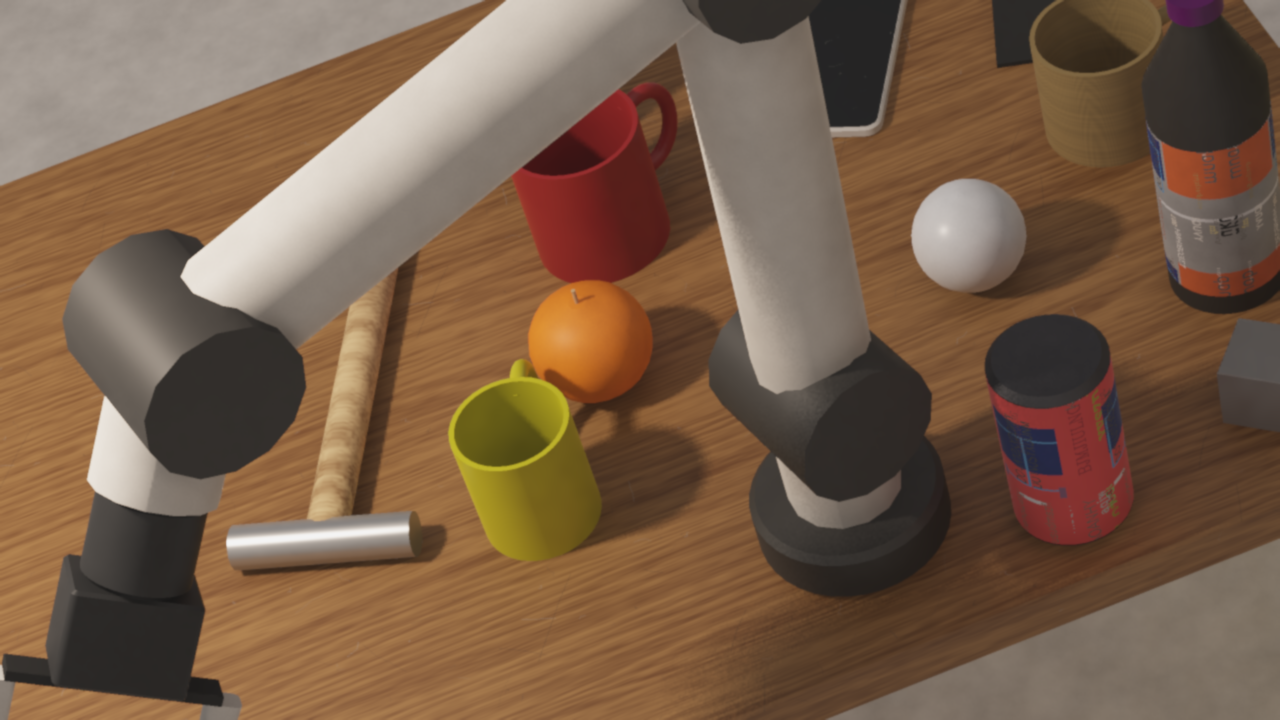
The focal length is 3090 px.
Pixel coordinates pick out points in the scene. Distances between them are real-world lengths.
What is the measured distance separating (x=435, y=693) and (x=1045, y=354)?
38.8 centimetres

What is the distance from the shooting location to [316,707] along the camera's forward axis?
1725 millimetres

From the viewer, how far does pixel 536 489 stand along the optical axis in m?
1.719

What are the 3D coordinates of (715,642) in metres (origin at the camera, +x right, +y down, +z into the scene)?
(0.041, 0.155, 1.693)

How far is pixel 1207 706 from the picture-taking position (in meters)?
2.353

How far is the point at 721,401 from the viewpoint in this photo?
1671 mm

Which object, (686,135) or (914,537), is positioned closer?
(914,537)

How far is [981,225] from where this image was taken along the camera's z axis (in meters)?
1.780

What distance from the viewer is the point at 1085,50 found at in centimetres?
190.3

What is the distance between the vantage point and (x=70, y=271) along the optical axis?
2.021m

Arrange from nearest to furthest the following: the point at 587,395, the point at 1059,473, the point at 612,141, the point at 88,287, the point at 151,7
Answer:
the point at 88,287
the point at 1059,473
the point at 587,395
the point at 612,141
the point at 151,7

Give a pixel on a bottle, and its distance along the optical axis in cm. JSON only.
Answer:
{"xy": [1213, 161], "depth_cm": 168.4}

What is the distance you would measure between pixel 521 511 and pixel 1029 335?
1.004ft

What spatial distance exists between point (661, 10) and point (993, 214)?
1.418 feet

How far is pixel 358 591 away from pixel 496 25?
470mm

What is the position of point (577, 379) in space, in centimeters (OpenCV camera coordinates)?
(-3.6, 1.1, 179.5)

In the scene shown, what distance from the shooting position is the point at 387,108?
142.5 cm

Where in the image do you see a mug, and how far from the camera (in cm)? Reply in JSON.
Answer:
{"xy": [602, 200], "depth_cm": 185.3}

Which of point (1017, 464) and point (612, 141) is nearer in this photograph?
point (1017, 464)
